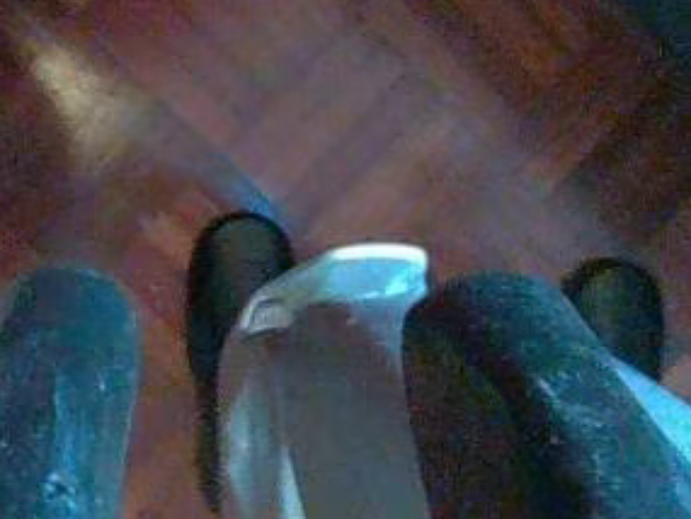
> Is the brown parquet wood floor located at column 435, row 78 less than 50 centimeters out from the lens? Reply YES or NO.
NO
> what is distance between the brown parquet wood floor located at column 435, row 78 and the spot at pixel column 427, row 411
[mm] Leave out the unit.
553
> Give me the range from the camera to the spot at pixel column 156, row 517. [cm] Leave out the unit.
63
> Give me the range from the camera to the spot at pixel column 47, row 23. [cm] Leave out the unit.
59
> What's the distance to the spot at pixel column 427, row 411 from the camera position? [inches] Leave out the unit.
4
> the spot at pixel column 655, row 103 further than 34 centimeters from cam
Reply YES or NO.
YES
